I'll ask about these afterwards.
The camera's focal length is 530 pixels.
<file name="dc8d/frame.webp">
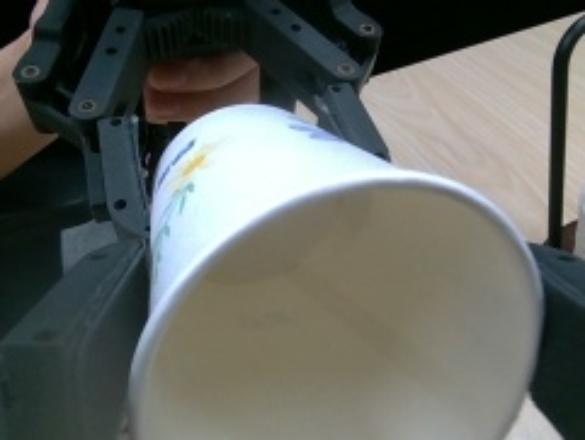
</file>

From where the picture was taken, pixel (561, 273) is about 3.1 in away.
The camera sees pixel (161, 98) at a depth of 8.1 in.
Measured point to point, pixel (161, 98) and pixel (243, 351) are 5.0 in apart.
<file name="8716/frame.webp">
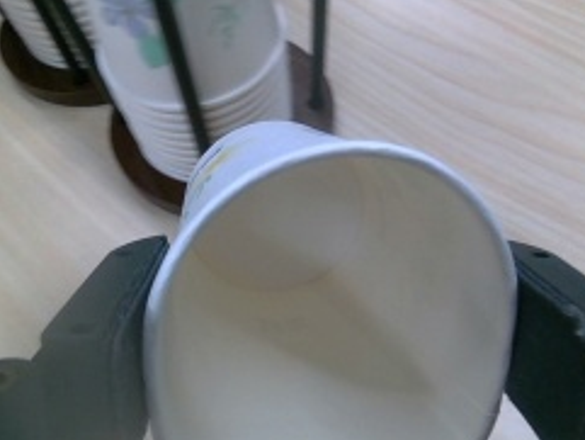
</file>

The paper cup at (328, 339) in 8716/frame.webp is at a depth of 5.2 in.
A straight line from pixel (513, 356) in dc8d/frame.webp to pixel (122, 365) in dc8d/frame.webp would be 2.3 in long.
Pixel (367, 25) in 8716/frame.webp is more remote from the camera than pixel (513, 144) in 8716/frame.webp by 1.6 in.
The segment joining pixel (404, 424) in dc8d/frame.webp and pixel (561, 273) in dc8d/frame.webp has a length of 1.5 in.
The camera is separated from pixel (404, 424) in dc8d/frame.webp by 3.7 in.
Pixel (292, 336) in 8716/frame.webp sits 5.3 in from the camera.
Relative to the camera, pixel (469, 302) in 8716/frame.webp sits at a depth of 3.6 in.
